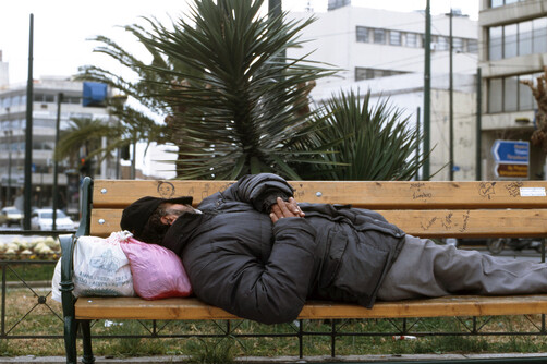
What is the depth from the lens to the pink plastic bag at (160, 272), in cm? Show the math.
Opposite edges: (120, 241), (191, 294)
Physical span parallel to the image plane ≈ 41.4 cm
Span in pixels = √((191 - 120)² + (294 - 241)²) = 89 px
Focal length ≈ 850 px
Distance from the camera = focal length × physical span / span in pixels = 850 × 41.4 / 89 = 395.4 cm
